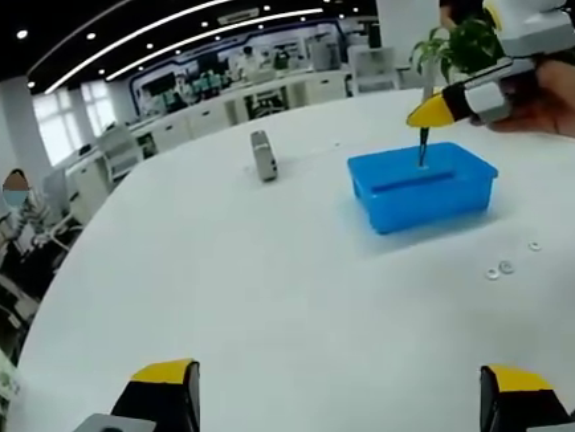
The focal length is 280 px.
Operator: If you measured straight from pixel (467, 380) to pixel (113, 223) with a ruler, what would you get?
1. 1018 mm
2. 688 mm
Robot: 2
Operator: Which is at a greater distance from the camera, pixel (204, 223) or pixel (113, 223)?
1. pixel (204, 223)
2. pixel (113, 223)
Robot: 2
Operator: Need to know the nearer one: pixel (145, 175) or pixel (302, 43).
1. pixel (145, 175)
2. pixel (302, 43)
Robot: 1
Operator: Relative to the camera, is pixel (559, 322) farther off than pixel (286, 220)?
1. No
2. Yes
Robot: 1
